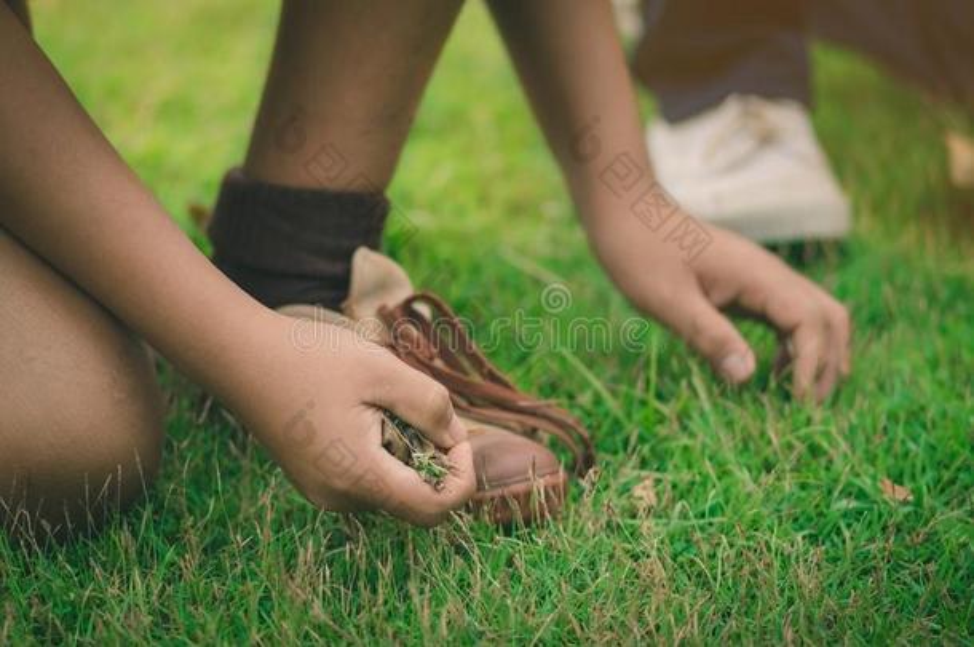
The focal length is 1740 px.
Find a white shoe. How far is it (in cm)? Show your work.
Position in the image: (751, 171)
Edges: (649, 130), (848, 210)
Apparent size = sqrt((848 - 649)**2 + (210 - 130)**2) = 214 px
Real size ~ 17.0 cm
Depth = focal length * real size / apparent size = 1740 * 17.0 / 214 = 138.2 cm
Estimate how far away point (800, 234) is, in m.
1.311
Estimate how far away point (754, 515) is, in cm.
96.4
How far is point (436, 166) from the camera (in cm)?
154.3
